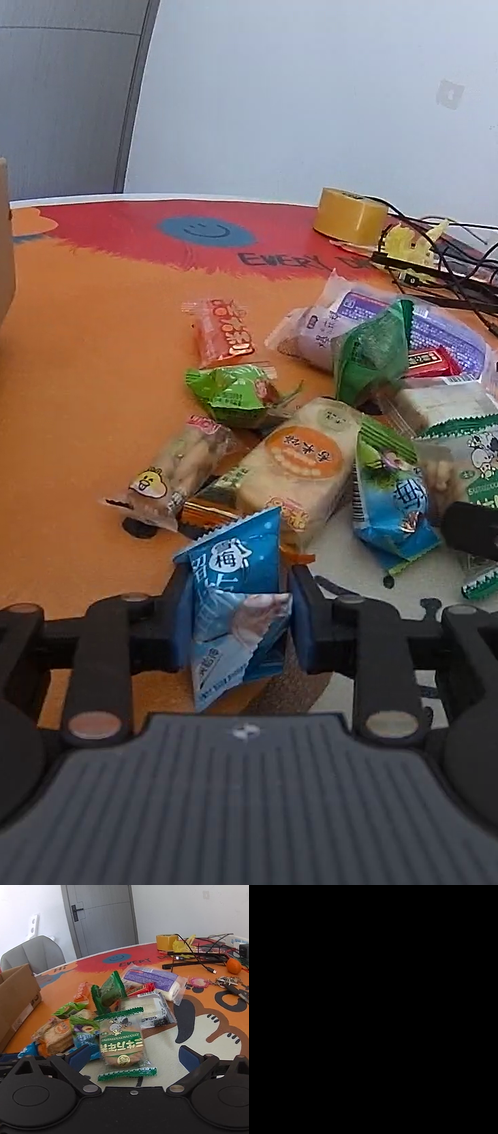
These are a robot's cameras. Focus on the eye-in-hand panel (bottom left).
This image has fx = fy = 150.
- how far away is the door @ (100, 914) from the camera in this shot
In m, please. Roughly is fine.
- 1.60 meters
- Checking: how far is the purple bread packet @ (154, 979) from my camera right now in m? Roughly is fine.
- 0.25 meters
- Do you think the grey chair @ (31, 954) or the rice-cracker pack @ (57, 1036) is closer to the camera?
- The rice-cracker pack
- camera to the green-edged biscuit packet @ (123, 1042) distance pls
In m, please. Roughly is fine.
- 0.16 meters
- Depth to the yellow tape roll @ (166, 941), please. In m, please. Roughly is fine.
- 0.44 meters
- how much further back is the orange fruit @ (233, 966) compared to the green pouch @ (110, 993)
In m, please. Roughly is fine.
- 0.06 meters
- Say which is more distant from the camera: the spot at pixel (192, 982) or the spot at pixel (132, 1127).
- The spot at pixel (192, 982)
